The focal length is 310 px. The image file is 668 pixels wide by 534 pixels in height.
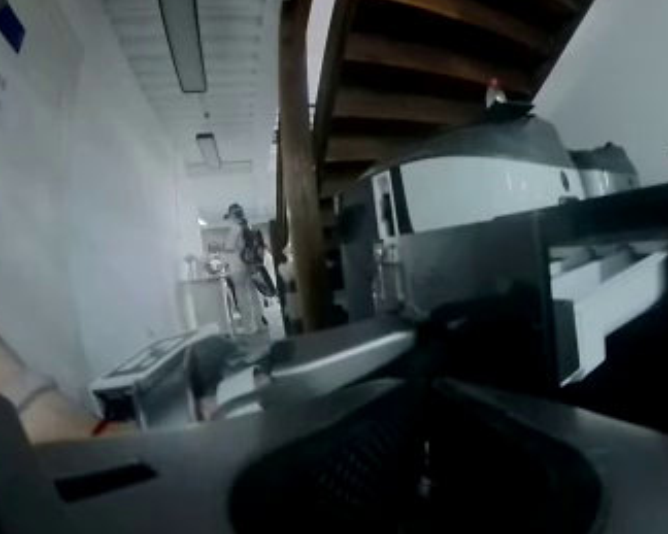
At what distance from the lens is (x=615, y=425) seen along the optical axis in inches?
2.16

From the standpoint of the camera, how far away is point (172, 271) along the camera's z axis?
12.063ft

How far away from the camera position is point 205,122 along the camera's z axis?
138.35 inches

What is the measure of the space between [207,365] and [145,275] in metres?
3.14

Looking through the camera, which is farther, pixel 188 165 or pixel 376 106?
pixel 188 165

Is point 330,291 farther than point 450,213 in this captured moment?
Yes

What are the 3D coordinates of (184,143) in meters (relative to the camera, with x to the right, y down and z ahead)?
(-2.057, -1.562, 3.996)

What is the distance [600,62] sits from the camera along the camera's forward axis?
3.194 feet

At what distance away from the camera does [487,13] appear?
3.413 feet

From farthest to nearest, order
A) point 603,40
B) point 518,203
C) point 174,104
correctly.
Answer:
1. point 174,104
2. point 603,40
3. point 518,203

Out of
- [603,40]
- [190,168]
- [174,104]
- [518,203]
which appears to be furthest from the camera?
[190,168]

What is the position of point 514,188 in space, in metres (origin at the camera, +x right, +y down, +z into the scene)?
(0.337, -0.147, 0.505)

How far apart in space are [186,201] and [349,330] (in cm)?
505.1

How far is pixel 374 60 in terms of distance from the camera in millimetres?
1152

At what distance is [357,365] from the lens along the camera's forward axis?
0.15 m

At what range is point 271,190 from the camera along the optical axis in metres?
5.02

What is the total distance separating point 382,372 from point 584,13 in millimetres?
1996

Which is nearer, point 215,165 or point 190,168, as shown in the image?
point 215,165

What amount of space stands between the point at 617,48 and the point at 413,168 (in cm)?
146.6

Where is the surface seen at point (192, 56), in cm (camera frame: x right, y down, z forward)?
(-105.0, -136.9, 187.8)

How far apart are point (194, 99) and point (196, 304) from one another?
2.31m

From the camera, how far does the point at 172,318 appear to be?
11.117ft

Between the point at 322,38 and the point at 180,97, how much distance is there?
220.9 cm
